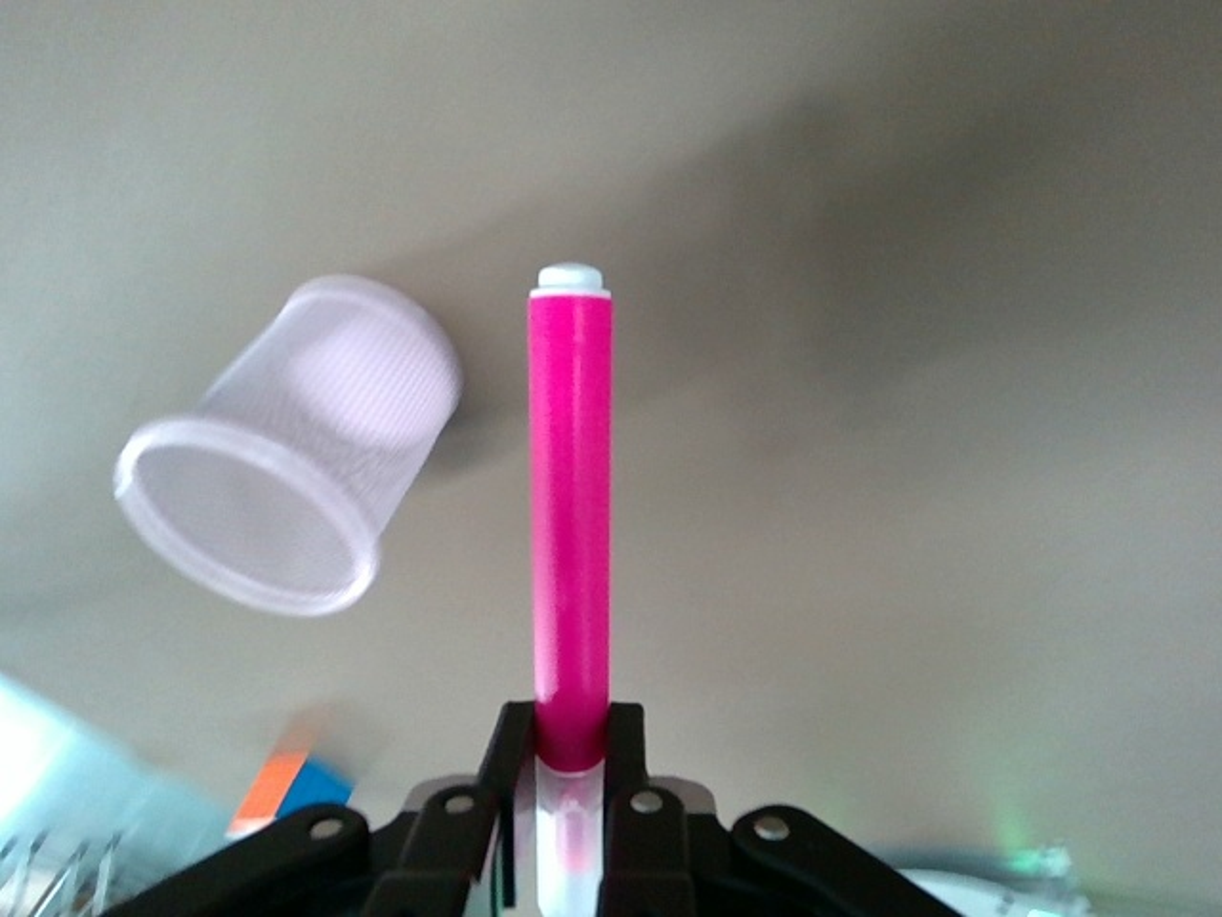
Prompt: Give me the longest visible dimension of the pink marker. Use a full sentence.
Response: The longest side of the pink marker is approximately 0.097 meters.

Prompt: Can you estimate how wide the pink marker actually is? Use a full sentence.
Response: The real width of the pink marker is roughly 0.014 meters.

